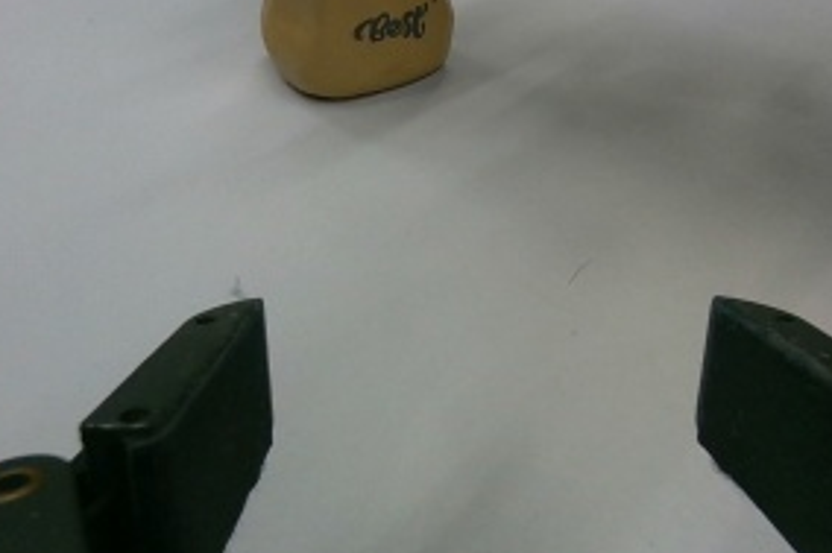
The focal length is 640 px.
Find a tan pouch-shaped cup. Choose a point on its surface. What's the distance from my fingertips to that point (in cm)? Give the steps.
Where the fingertips would meet: pixel (494, 329), depth ~ 11.2 cm
Tan pouch-shaped cup: pixel (355, 21), depth ~ 24.6 cm
Ahead = object depth - fingertip depth = 24.6 - 11.2 = 13.4 cm
Right of the fingertips ~ -4.1 cm
Down from the fingertips ~ -11.1 cm
Distance = sqrt(ahead**2 + right**2 + down**2) = sqrt(13.4**2 + (-4.1)**2 + (-11.1)**2) = 17.9 cm
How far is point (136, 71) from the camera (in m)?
0.283
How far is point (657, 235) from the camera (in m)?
0.230
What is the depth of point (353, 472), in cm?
16.4
